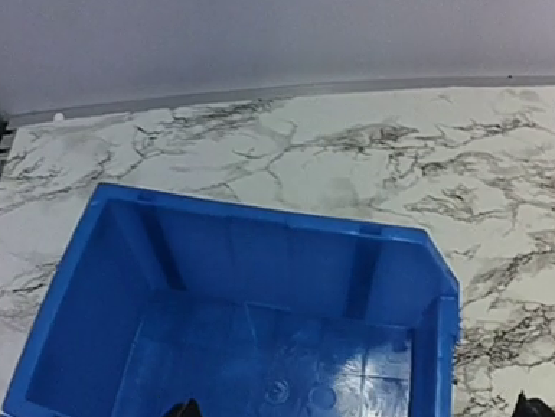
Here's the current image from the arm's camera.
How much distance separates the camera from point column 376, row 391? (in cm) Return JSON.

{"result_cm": 32.0}

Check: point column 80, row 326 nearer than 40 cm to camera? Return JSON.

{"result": true}

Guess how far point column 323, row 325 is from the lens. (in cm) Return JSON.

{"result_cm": 35.1}

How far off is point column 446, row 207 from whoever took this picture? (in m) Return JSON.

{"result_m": 0.414}

